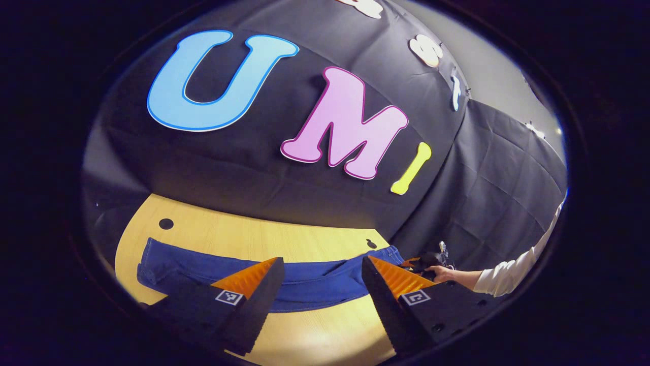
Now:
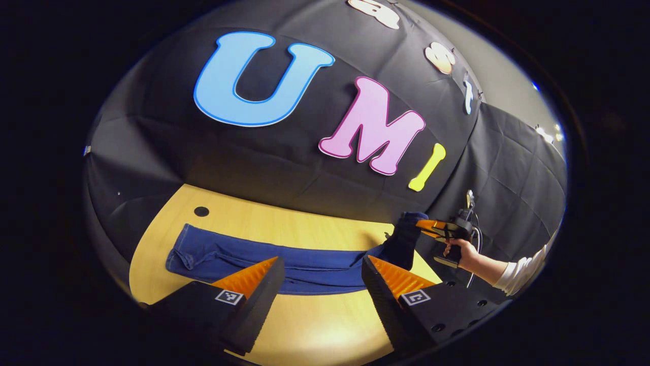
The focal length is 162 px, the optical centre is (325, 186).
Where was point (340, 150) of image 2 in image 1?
[307, 154]
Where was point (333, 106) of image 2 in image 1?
[297, 103]
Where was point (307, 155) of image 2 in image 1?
[269, 161]
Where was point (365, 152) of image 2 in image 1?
[337, 154]
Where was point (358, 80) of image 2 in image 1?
[327, 71]
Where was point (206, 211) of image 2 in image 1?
[170, 224]
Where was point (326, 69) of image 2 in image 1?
[288, 61]
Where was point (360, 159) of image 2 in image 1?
[333, 163]
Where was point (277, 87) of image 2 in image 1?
[229, 85]
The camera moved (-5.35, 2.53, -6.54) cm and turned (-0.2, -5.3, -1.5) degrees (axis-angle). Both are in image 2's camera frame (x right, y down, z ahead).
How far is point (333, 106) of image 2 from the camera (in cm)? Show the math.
In image 1: (297, 103)
Lens distortion: too large to triangulate
Depth ≈ 40.1 cm
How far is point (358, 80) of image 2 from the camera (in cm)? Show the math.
In image 1: (327, 71)
Lens distortion: too large to triangulate
Depth ≈ 36.4 cm
